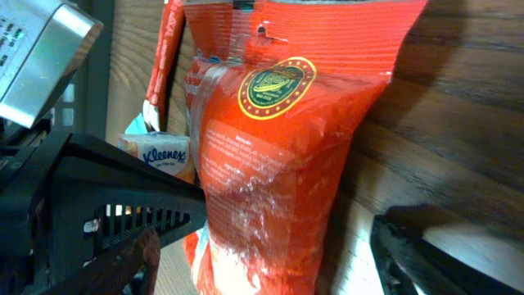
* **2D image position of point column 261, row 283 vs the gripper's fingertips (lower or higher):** lower
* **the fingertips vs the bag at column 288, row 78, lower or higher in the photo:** lower
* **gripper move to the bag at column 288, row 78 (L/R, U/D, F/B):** 1 centimeter to the right / 5 centimeters up / 2 centimeters forward
